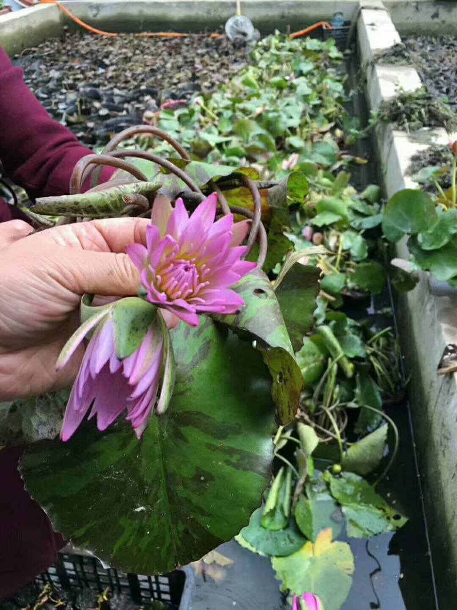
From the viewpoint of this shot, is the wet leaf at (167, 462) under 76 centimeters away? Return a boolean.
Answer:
true
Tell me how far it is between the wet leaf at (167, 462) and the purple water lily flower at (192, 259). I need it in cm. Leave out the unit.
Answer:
16
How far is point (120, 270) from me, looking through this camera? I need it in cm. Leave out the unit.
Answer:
43
